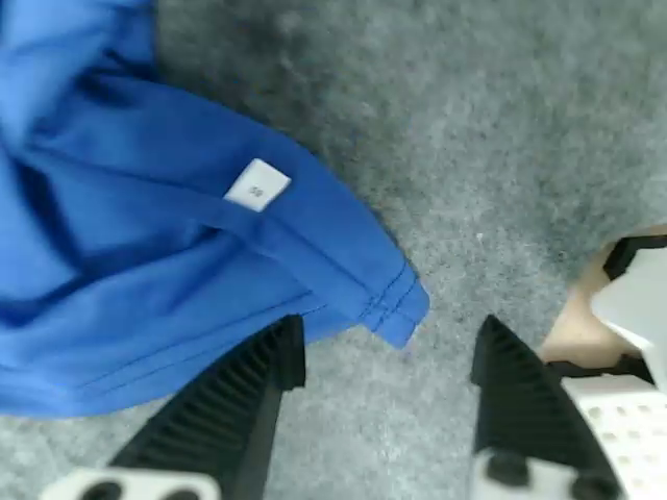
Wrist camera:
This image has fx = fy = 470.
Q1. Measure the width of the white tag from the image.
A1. ~1.3cm

